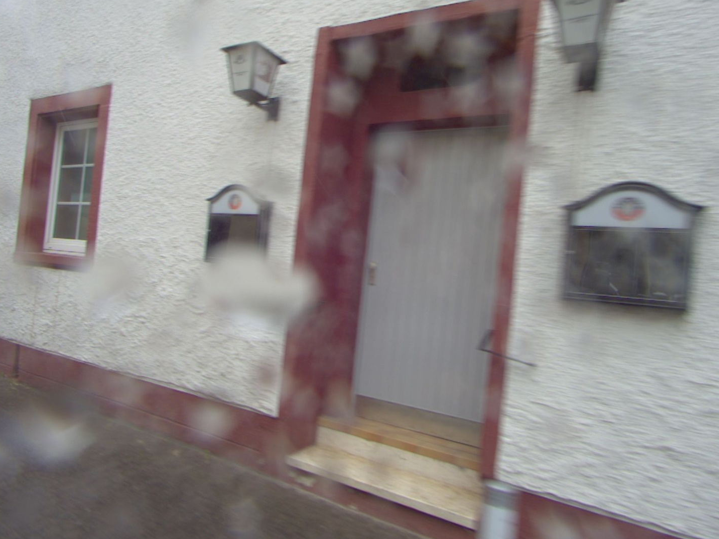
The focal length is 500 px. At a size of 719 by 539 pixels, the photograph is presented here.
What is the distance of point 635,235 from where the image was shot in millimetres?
2250

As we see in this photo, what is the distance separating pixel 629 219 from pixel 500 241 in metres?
0.98

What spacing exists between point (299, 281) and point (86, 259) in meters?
2.36

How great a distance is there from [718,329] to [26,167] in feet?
19.3

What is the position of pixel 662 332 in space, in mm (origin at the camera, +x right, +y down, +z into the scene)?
(1350, 272, 2215)

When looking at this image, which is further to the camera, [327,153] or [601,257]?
[327,153]

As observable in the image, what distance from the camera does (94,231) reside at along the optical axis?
440cm

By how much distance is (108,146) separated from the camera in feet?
14.2

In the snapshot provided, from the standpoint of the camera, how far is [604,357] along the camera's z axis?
231 cm

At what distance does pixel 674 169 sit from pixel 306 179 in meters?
2.02

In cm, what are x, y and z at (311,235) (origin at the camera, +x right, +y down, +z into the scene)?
(-31, -21, 323)

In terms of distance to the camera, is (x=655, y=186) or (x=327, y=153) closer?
(x=655, y=186)

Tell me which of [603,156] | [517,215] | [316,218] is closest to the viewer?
[603,156]

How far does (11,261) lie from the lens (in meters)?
5.05

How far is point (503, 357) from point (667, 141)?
121cm

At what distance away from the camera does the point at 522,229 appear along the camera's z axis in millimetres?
2554

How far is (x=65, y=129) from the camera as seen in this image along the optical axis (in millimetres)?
5071

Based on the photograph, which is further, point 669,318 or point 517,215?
point 517,215

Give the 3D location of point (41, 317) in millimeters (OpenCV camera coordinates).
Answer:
(-3009, 436, 4682)

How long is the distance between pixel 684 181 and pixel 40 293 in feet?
16.9

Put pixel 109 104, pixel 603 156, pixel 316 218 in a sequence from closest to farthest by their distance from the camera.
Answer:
pixel 603 156 < pixel 316 218 < pixel 109 104

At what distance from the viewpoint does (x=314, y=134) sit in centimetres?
321

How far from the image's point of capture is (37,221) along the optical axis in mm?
5038
